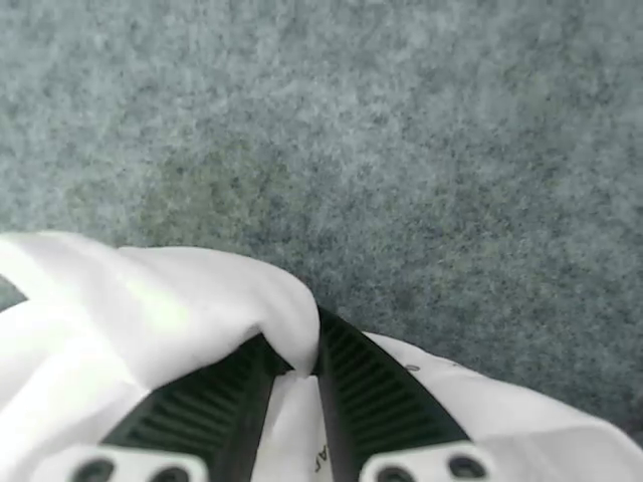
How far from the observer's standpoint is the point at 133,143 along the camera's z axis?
12.3 cm

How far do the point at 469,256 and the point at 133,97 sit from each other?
0.331 ft

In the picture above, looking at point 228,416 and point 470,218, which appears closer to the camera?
point 228,416

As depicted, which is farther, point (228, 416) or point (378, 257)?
point (378, 257)

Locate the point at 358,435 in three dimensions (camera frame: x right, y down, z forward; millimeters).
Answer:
(5, 36, 84)

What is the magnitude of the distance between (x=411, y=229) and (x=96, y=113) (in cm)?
9.0

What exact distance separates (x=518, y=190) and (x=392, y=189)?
3.4cm

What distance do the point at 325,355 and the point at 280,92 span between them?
0.07 m

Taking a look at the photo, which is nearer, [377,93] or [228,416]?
[228,416]

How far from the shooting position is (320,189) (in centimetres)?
12.4

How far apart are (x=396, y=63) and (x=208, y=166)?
0.188 ft

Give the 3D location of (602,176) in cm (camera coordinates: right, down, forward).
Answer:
(7.3, -1.8, 12.3)

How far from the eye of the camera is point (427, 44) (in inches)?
4.72

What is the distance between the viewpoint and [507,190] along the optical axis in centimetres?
12.4

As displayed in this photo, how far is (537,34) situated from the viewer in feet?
0.39

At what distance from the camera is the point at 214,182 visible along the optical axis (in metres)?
0.12

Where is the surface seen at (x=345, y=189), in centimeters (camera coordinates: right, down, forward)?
(0.4, -1.4, 12.4)

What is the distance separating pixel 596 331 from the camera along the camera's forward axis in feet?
0.42

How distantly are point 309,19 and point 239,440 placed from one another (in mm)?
102

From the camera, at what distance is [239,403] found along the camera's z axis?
91 millimetres

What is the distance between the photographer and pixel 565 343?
5.04 inches
